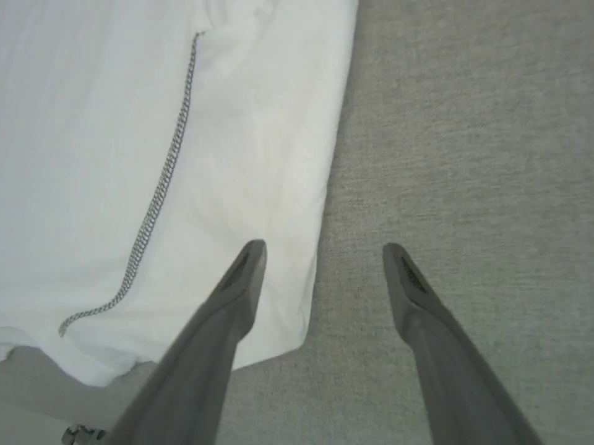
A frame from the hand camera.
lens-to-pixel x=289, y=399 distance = 147 mm.
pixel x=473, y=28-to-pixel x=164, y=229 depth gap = 48 mm.
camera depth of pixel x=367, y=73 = 131 mm.
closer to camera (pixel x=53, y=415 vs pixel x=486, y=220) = Pixel x=486, y=220.
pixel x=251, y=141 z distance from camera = 144 mm.
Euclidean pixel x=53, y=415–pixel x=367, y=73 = 290 mm.
